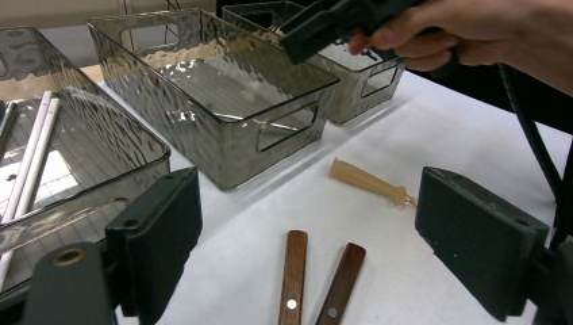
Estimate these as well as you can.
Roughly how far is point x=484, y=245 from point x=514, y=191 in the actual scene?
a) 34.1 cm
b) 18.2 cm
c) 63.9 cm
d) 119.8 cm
a
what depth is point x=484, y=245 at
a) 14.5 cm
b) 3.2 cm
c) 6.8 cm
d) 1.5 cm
c
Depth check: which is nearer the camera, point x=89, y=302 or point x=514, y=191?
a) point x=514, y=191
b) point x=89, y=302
b
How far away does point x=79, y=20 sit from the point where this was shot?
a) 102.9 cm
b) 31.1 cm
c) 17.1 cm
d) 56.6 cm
d
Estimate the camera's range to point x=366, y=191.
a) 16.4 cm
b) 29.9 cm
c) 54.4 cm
b
